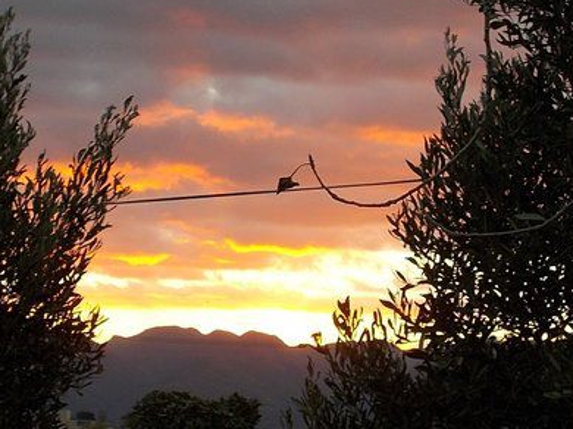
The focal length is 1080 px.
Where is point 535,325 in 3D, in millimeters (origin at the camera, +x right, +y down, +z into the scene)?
(2735, 1220, 12055)

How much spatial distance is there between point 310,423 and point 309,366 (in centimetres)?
69

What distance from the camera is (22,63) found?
14.0 meters

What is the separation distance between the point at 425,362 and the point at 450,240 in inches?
57.3

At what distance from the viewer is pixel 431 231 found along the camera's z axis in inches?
498

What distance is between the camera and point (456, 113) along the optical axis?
42.0 feet

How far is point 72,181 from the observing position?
1335cm

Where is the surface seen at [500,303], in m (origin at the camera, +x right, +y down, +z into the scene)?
(2.35, 0.98, 12.06)

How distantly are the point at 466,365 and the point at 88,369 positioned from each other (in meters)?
4.59

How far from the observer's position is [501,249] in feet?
38.6

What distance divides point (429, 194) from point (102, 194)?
13.3 ft

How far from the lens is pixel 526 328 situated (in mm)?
12106

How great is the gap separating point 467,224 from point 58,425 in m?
5.51

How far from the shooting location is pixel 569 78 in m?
12.8

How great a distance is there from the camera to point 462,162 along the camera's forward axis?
12.3m

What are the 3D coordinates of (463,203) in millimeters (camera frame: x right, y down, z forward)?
(2002, -125, 12379)

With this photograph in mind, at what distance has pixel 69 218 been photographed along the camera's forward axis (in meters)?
13.2

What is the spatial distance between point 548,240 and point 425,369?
2.08 meters
